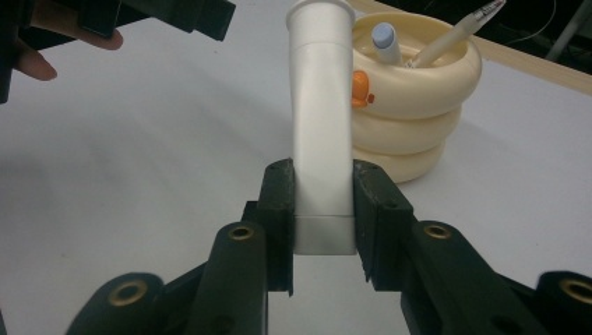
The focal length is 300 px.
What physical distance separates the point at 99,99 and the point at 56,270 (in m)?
0.190

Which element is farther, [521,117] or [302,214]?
[521,117]

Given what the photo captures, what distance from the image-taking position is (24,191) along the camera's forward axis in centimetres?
23.8

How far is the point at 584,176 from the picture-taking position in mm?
242

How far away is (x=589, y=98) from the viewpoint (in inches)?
12.14

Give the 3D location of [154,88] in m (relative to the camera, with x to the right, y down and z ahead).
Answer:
(-0.153, -0.086, 0.328)

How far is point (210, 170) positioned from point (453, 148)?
210 mm

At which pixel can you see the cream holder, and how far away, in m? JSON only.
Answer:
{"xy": [419, 105], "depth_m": 0.175}

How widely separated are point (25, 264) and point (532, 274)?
0.328 m

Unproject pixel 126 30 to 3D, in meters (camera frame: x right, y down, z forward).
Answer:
(-0.236, -0.193, 0.421)

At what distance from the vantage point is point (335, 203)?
85mm

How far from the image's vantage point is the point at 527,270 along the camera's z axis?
0.631 feet

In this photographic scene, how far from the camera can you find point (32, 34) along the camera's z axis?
386 millimetres

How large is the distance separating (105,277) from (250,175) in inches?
4.73

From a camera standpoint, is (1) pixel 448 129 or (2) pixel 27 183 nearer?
(1) pixel 448 129

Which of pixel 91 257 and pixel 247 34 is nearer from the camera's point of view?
pixel 91 257

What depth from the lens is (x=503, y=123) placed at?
0.939ft

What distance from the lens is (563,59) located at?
1.433 meters
